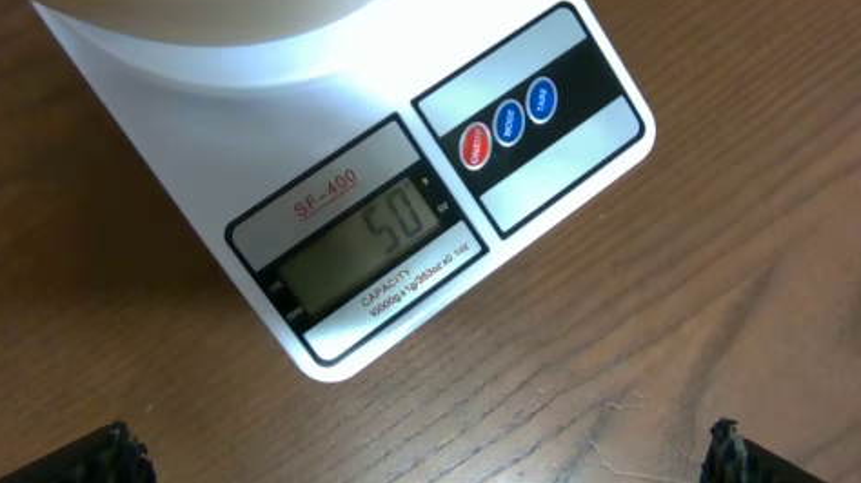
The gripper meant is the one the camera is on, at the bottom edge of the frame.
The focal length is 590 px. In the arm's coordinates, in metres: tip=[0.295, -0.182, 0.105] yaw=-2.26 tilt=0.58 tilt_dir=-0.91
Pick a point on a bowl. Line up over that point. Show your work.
Bowl: at (262, 8)
Where the gripper would land: (381, 393)
Gap right in the image ≈ -0.030 m
Gap up in the image ≈ 0.082 m
Image right, in the arm's axes = (cos(yaw), sin(yaw)) = (cos(-2.26), sin(-2.26)) = (-0.636, -0.772)
Image up, in the arm's axes = (-sin(yaw), cos(yaw)) = (0.772, -0.636)
Move = gap right × image right + gap up × image up = -0.030 × (-0.636, -0.772) + 0.082 × (0.772, -0.636) = (0.082, -0.029) m
Target = tip + move = (0.295, -0.182) + (0.082, -0.029) = (0.377, -0.211) m
Length of the move = √(0.082² + (-0.029)²) = 0.087 m
Lined up already (within 0.02 m)? 0.087 ≥ 0.02, so no
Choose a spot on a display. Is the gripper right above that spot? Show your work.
Display: at (378, 235)
Where the gripper would land: (381, 393)
Gap right in the image ≈ -0.003 m
Gap up in the image ≈ 0.054 m
Image right, in the arm's axes = (cos(yaw), sin(yaw)) = (cos(-2.26), sin(-2.26)) = (-0.636, -0.772)
Image up, in the arm's axes = (-sin(yaw), cos(yaw)) = (0.772, -0.636)
Move = gap right × image right + gap up × image up = -0.003 × (-0.636, -0.772) + 0.054 × (0.772, -0.636) = (0.044, -0.032) m
Target = tip + move = (0.295, -0.182) + (0.044, -0.032) = (0.339, -0.214) m
Length of the move = √(0.044² + (-0.032)²) = 0.054 m
Lined up (within 0.02 m)? 0.054 ≥ 0.02, so no
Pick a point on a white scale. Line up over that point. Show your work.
White scale: at (371, 149)
Where the gripper would land: (381, 393)
Gap right in the image ≈ -0.006 m
Gap up in the image ≈ 0.081 m
Image right, in the arm's axes = (cos(yaw), sin(yaw)) = (cos(-2.26), sin(-2.26)) = (-0.636, -0.772)
Image up, in the arm's axes = (-sin(yaw), cos(yaw)) = (0.772, -0.636)
Move = gap right × image right + gap up × image up = -0.006 × (-0.636, -0.772) + 0.081 × (0.772, -0.636) = (0.066, -0.047) m
Target = tip + move = (0.295, -0.182) + (0.066, -0.047) = (0.361, -0.229) m
Length of the move = √(0.066² + (-0.047)²) = 0.081 m
Lined up already (within 0.02 m)? 0.081 ≥ 0.02, so no
